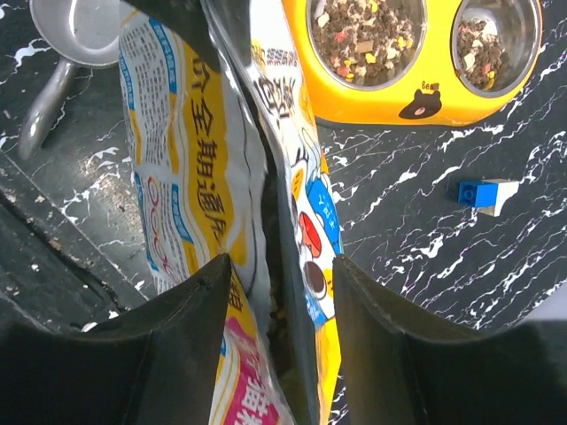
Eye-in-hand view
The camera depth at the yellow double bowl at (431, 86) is 39.6 centimetres.
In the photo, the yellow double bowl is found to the right of the gripper.
